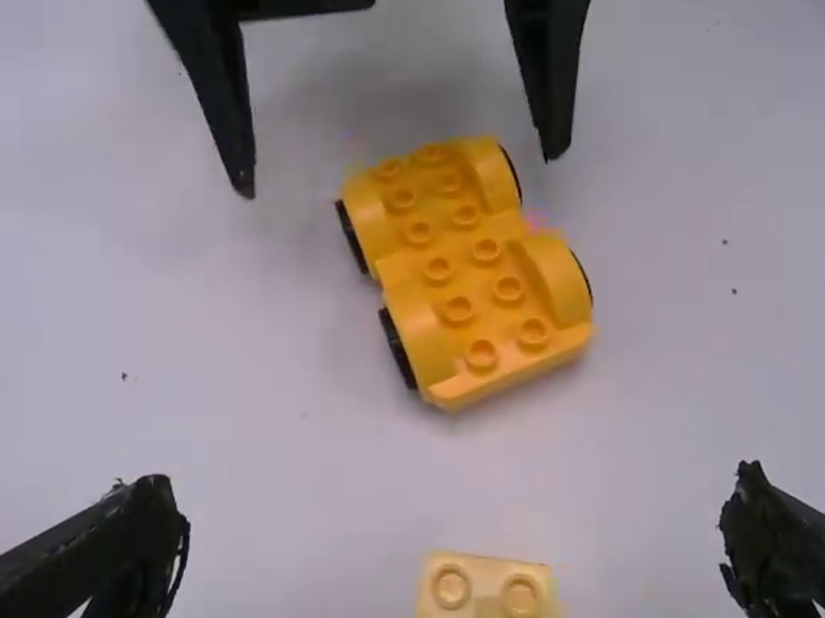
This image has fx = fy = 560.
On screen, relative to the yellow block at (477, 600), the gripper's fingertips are higher.
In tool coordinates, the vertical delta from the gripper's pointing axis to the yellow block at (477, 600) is 4 centimeters down.
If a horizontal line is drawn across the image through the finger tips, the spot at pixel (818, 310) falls above it.
